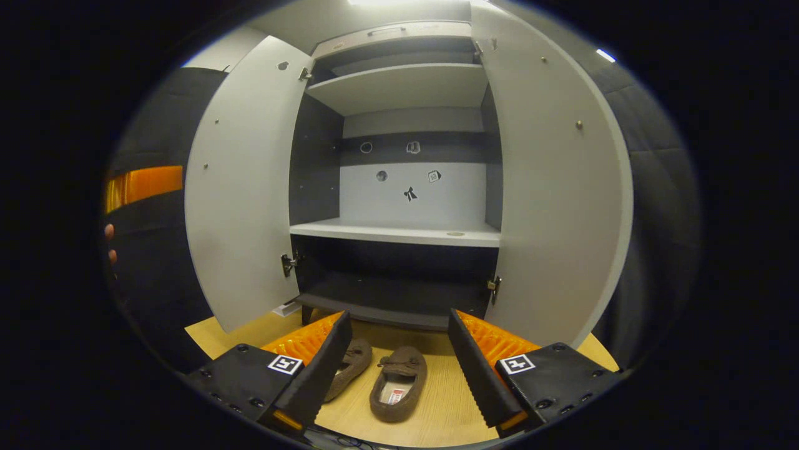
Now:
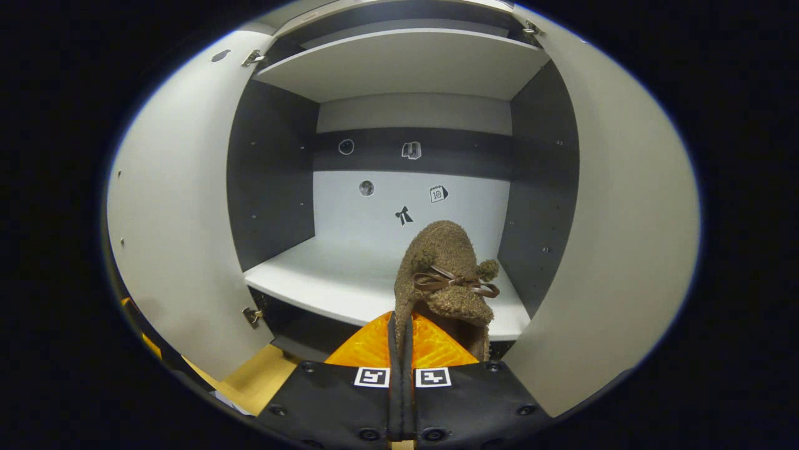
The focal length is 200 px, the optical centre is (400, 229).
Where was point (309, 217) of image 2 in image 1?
[336, 200]
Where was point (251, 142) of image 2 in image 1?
[303, 136]
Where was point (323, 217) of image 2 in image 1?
[347, 200]
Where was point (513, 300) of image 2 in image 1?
[496, 232]
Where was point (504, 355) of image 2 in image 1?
[497, 266]
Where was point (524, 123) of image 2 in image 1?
[487, 120]
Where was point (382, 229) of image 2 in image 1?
[395, 205]
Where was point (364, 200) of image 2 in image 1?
[380, 185]
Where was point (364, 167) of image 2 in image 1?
[380, 161]
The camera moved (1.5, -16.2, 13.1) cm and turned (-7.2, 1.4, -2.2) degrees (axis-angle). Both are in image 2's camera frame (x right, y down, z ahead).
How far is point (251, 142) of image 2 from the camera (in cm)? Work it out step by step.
Match in image 1: (303, 136)
Lens distortion: too large to triangulate
Estimated depth ~ 25.6 cm
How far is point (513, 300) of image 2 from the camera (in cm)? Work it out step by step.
Match in image 1: (496, 232)
Lens distortion: too large to triangulate
Estimated depth ~ 25.4 cm
